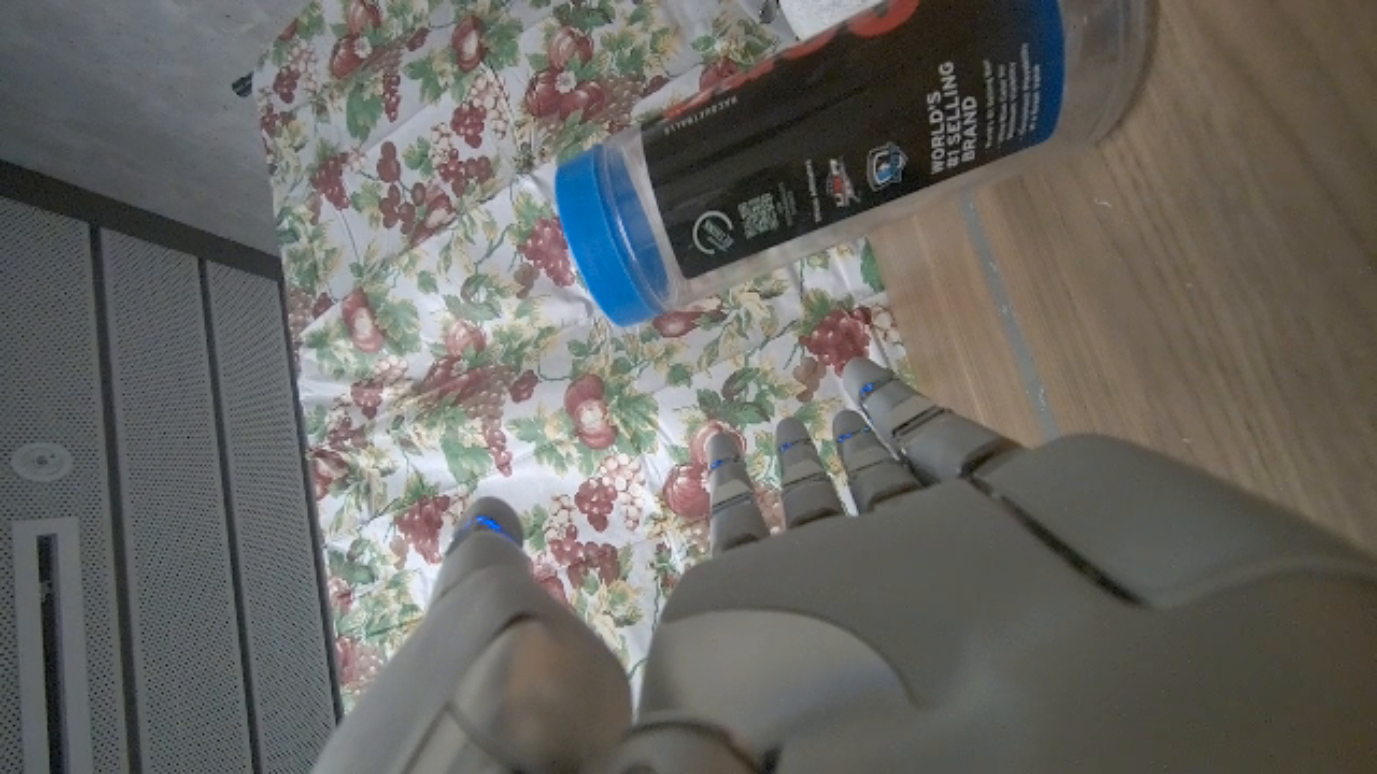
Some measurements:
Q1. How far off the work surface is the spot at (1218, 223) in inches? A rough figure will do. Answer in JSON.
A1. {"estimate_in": 0}

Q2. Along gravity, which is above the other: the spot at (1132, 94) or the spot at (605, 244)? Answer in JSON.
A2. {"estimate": "spot at (605, 244)"}

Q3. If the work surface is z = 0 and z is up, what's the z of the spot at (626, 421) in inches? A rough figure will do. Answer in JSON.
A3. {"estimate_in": 13}

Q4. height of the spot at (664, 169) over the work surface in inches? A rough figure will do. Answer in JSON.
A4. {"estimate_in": 6}

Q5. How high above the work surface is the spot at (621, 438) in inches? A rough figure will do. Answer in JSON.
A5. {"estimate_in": 14}

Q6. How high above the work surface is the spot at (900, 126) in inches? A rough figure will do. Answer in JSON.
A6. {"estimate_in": 3}

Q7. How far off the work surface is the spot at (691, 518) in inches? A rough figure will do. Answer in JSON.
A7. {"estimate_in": 11}

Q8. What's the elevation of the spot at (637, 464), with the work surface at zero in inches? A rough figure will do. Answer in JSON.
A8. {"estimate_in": 13}

